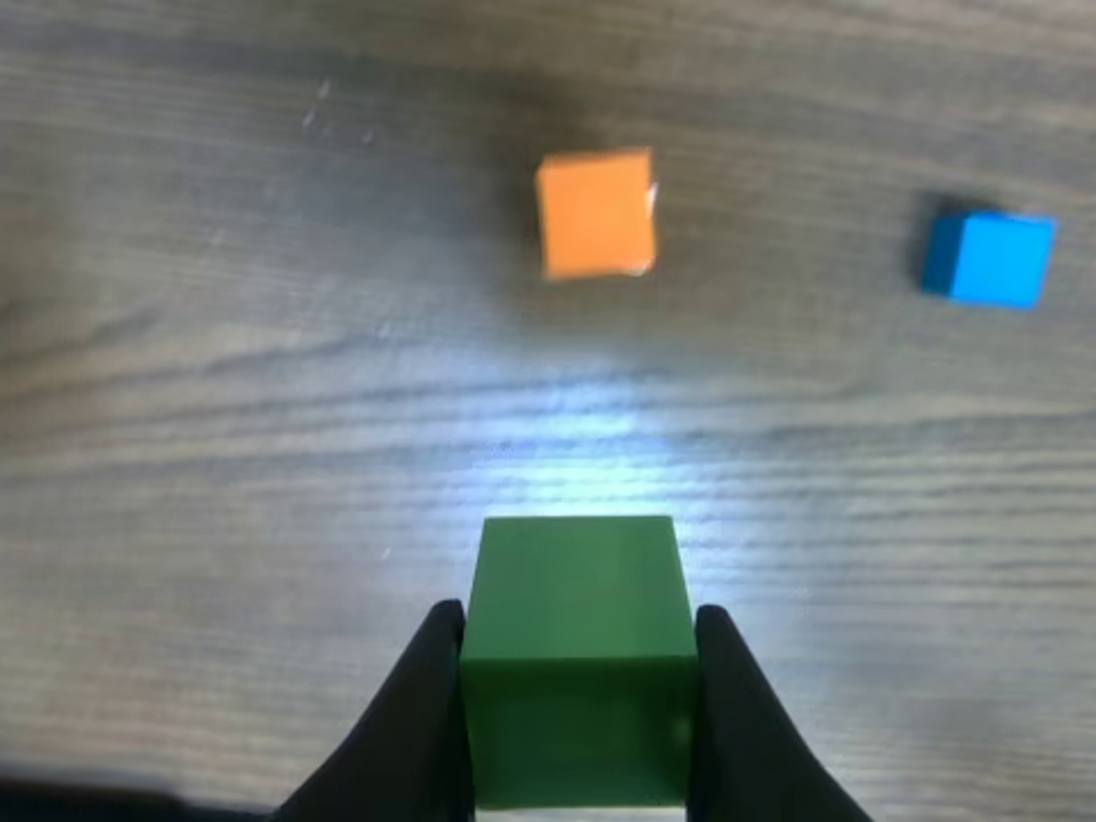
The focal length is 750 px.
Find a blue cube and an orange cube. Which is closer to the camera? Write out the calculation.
Blue cube: pixel (987, 254), depth ≈ 22.6 cm
Orange cube: pixel (597, 215), depth ≈ 19.8 cm
Comparison: 19.8 < 22.6
Answer: orange cube
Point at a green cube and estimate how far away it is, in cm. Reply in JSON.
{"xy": [576, 583], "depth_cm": 9.0}
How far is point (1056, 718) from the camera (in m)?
0.290
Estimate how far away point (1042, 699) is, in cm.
28.9
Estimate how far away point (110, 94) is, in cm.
24.6
